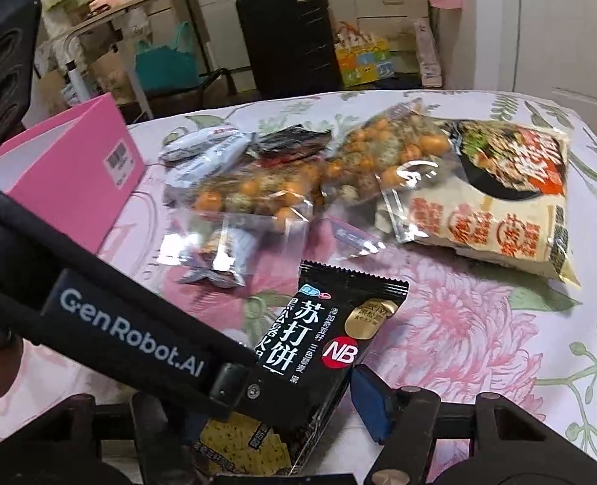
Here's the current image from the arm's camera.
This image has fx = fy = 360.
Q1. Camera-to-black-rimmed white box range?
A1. Not found.

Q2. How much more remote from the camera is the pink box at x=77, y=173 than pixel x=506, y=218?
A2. 0.089 m.

